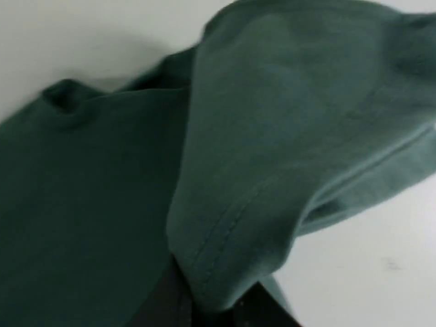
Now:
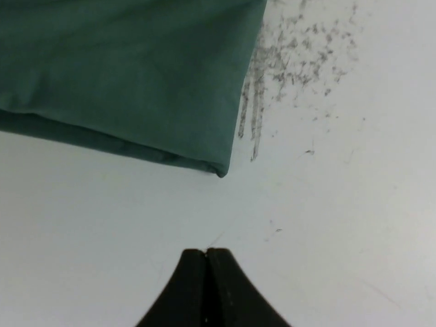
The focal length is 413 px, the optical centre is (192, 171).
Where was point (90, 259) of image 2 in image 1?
out of view
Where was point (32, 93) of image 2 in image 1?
out of view
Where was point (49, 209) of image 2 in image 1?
out of view
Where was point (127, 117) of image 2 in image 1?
out of view
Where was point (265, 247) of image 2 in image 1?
out of view
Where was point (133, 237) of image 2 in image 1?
out of view
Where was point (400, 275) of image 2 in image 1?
out of view
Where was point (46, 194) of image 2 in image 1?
out of view
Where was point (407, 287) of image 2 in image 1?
out of view
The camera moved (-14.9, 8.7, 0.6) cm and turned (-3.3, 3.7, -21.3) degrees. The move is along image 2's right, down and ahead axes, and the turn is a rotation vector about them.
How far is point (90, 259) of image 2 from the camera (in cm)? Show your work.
Match in image 1: out of view, so can't triangulate
Depth ≈ 35.5 cm
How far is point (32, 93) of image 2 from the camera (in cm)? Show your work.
Match in image 1: out of view, so can't triangulate
Depth ≈ 31.9 cm
